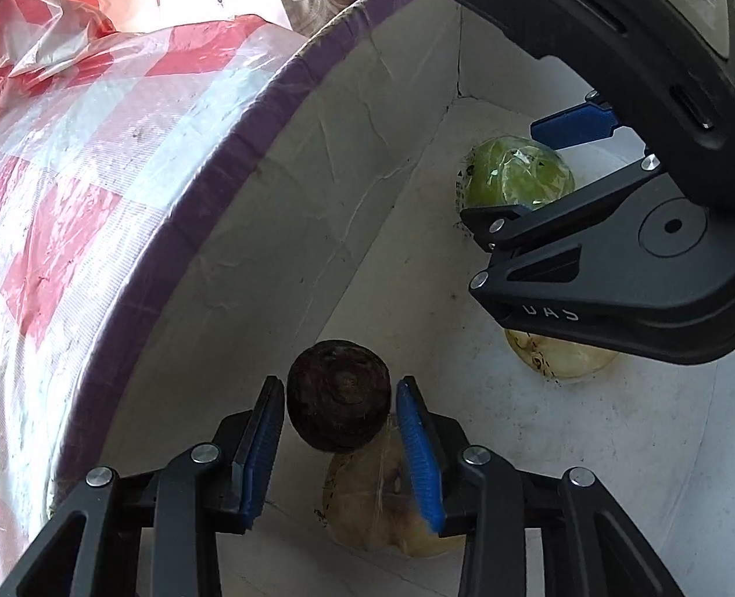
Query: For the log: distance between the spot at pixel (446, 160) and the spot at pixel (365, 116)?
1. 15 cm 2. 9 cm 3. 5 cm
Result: 2.
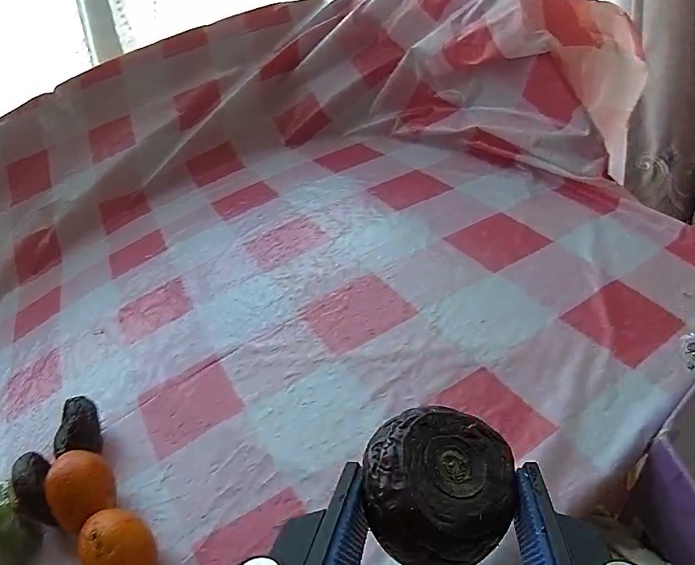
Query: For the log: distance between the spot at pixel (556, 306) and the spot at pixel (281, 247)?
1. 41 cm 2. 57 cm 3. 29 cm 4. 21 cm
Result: 4.
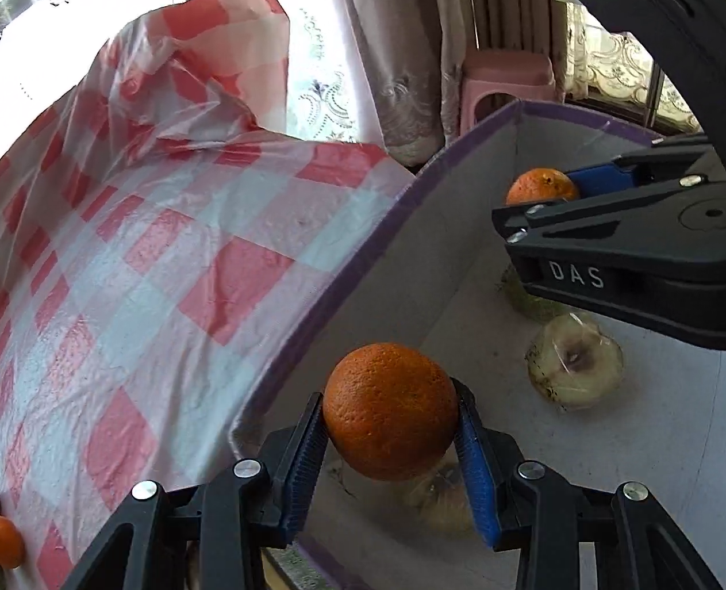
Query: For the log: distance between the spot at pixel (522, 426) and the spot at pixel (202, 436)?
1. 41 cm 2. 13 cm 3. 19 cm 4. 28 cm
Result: 3.
